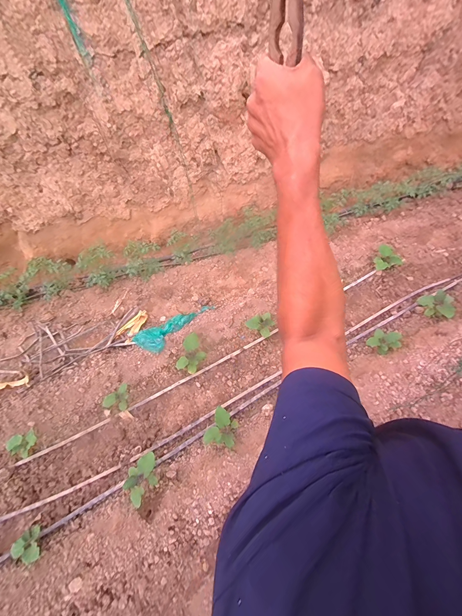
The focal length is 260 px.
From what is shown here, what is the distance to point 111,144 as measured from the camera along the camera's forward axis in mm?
2056

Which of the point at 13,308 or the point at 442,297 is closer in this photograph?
the point at 442,297

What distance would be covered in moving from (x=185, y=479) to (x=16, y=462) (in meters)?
1.00

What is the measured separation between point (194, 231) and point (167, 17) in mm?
1439

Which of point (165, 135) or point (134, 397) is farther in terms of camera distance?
point (165, 135)

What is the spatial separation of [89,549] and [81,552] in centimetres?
4.3

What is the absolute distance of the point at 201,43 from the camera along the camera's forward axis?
1.92m

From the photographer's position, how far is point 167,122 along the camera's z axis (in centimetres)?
203.1

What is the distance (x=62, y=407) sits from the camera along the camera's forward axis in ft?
5.40

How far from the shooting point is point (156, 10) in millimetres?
1783

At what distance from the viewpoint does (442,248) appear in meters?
2.26

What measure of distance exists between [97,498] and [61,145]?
2455mm

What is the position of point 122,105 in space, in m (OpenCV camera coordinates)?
(-0.813, -1.520, 1.957)

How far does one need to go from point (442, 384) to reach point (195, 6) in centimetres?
297.0

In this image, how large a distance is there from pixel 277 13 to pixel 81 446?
1971 millimetres

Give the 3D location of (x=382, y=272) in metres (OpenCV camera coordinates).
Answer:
(1.217, -0.282, 2.104)

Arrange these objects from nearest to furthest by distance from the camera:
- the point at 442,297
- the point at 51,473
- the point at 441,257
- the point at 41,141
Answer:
the point at 51,473
the point at 442,297
the point at 41,141
the point at 441,257

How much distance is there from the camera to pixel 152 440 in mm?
1539

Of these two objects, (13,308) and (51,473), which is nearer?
(51,473)

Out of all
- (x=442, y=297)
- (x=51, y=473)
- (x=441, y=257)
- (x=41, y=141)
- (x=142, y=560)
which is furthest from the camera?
(x=441, y=257)

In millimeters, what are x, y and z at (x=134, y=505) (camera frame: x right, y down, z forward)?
(-463, 950, 1255)

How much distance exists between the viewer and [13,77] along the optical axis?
1.82m

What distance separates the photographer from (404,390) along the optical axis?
4.826 ft
